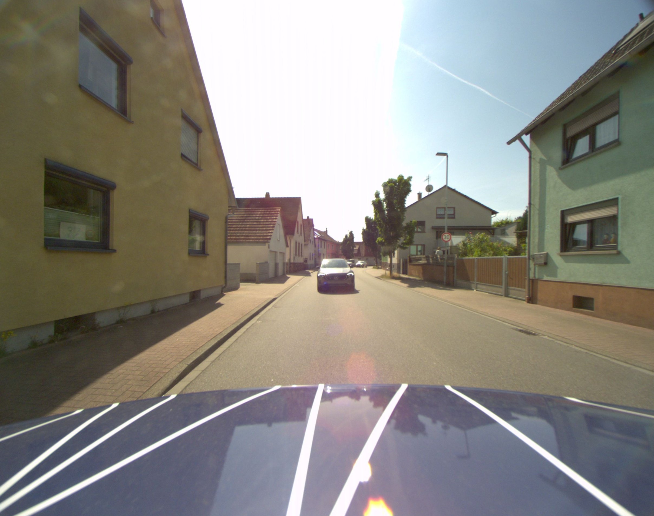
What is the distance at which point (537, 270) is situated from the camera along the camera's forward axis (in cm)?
859

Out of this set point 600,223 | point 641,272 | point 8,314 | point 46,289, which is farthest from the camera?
point 600,223

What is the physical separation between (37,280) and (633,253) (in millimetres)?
11558

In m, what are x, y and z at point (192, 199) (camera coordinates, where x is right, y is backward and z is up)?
(-4.21, -7.57, 1.81)

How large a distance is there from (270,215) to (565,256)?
1742 cm

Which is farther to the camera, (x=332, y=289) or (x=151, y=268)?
(x=332, y=289)

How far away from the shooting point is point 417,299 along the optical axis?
10894 mm

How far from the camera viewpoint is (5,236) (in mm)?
3367

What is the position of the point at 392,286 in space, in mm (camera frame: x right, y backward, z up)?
(4285, -16455, -1884)

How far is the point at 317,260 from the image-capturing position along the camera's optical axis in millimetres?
49224

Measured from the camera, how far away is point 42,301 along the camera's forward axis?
3650mm

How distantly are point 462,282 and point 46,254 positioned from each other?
15.6 meters

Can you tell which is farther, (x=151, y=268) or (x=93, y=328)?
(x=151, y=268)

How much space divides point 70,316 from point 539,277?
1232 centimetres

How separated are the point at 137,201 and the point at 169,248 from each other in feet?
4.81

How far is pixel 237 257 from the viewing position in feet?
57.7

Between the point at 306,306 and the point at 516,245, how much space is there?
76.2 feet

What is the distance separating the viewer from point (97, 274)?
14.8 ft

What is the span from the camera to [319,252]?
165ft

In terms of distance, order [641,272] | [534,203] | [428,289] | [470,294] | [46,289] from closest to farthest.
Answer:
[46,289], [641,272], [534,203], [470,294], [428,289]

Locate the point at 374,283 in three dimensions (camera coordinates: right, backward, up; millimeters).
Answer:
(3410, -17912, -1870)

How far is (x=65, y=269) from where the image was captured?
397cm

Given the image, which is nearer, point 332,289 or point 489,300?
point 489,300
